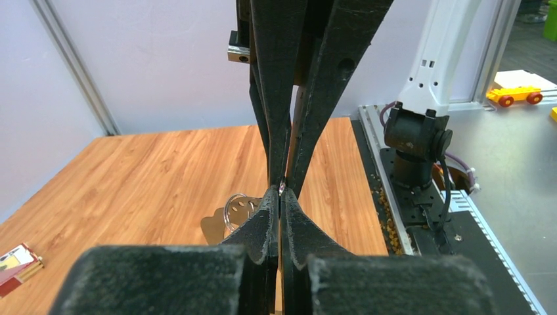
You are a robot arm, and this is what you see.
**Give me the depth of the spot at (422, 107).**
40.0 cm

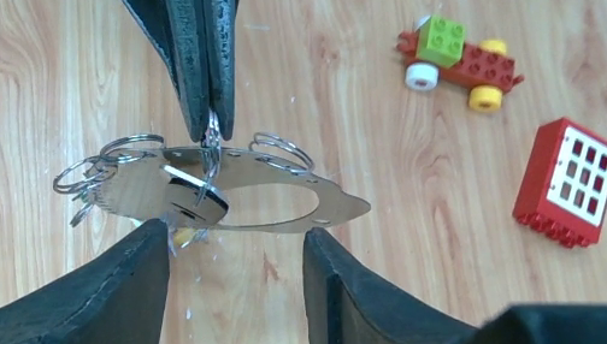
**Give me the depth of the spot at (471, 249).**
46.2 cm

